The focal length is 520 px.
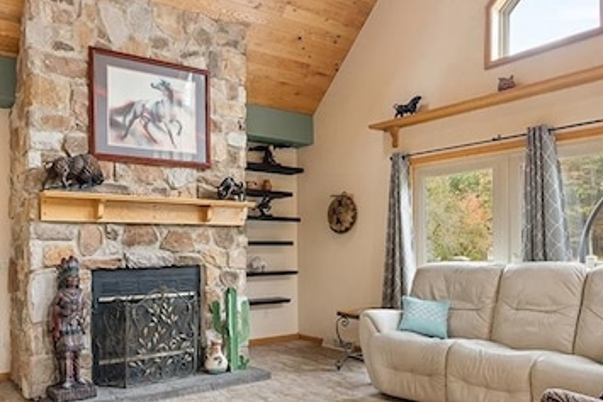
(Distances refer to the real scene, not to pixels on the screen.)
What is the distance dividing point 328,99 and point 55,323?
12.8ft

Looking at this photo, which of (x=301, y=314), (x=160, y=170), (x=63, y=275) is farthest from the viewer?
(x=301, y=314)

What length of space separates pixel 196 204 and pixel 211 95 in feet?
3.50

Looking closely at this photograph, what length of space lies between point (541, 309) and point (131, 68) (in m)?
3.62

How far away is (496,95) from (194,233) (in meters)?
2.76

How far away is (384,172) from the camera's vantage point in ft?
17.9

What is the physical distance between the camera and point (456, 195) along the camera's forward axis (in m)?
4.96

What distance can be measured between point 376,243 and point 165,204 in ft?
7.49

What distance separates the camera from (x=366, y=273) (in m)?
5.57

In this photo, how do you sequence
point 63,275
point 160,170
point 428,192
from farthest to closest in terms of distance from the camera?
point 428,192 > point 160,170 > point 63,275

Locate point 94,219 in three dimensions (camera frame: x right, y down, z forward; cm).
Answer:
(-164, 15, 394)

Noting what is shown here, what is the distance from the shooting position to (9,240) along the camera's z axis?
4207 mm

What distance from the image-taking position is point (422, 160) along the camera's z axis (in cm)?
510

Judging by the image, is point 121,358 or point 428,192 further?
point 428,192

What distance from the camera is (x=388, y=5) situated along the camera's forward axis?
18.2 ft

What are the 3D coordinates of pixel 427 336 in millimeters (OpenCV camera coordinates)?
(917, 1018, 3921)

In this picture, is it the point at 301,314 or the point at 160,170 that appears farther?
the point at 301,314

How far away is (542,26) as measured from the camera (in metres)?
4.48

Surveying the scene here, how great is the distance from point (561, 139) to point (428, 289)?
1.50 m

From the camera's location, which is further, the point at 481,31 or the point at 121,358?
the point at 481,31

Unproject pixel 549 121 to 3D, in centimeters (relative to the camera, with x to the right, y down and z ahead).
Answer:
(188, -60, 429)

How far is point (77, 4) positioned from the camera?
13.2 feet

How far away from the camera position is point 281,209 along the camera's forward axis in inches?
255
